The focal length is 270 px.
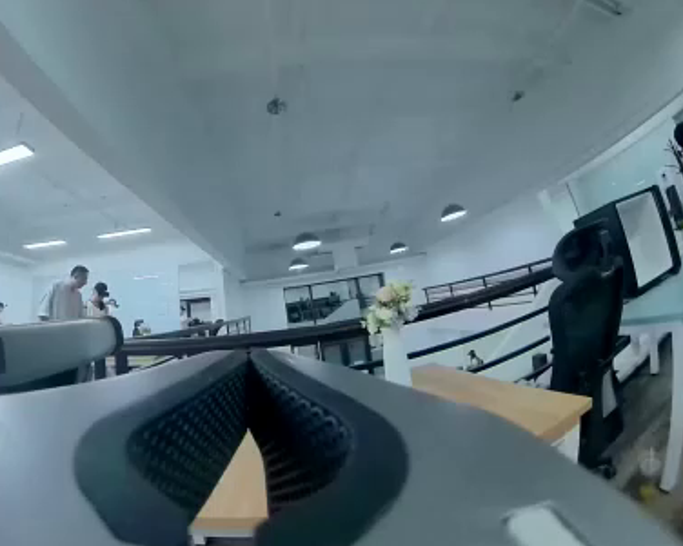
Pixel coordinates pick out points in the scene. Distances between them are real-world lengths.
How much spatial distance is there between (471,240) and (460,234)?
389 millimetres

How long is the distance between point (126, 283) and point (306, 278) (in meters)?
4.01

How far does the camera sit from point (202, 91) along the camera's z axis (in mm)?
2268

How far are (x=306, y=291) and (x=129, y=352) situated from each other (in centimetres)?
539.0

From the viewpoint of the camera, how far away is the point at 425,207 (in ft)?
21.53

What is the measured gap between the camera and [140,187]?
170.0cm

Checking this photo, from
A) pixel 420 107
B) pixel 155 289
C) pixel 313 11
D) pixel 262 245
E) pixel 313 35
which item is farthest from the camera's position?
pixel 262 245

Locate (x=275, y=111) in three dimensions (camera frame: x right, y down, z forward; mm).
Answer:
(-533, -1447, 2145)

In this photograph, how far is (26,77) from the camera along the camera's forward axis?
1.593 ft

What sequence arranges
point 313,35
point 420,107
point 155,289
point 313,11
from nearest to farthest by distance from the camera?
point 313,11 → point 313,35 → point 420,107 → point 155,289

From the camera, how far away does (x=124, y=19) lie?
0.99m

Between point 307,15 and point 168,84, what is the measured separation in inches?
58.80

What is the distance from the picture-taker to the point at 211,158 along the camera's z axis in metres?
3.22

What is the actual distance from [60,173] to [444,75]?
547.6cm

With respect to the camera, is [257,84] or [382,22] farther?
[257,84]

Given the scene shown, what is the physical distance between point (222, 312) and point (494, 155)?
606.8cm

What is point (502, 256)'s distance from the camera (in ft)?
18.05

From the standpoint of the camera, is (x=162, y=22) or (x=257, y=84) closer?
(x=162, y=22)

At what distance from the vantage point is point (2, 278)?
283.0cm

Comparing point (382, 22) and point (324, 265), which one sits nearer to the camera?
point (382, 22)

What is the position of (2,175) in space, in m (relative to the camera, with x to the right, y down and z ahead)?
(-4.698, -1.174, 1.803)

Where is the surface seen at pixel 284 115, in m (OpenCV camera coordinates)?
(-0.631, -1.963, 3.020)

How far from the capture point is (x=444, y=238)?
6996 millimetres
